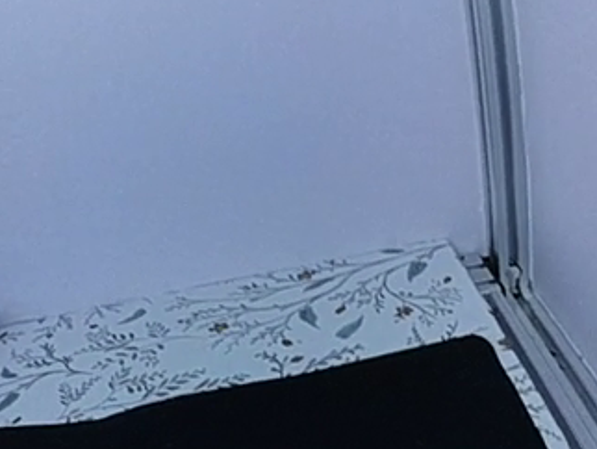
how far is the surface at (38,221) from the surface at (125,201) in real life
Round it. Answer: 3in
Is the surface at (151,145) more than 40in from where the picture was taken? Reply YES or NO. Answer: NO
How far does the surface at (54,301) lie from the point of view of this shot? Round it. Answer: 22in
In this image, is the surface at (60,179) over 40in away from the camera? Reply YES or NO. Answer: NO
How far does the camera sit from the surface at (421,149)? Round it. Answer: 20in
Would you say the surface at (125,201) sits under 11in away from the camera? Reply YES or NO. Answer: NO
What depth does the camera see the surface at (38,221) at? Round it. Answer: 21in
